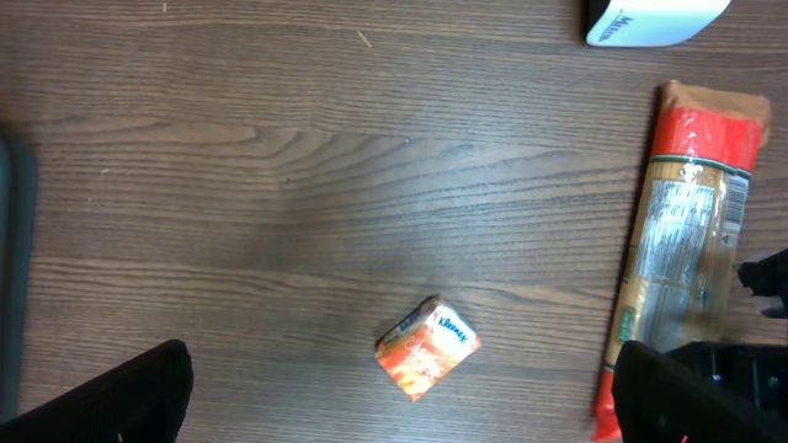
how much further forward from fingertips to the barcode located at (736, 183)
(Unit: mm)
Around 238 millimeters

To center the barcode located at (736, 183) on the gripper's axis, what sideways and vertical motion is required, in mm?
281 millimeters to the right, 42 millimeters down

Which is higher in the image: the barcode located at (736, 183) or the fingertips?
The barcode located at (736, 183)

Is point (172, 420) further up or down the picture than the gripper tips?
Down

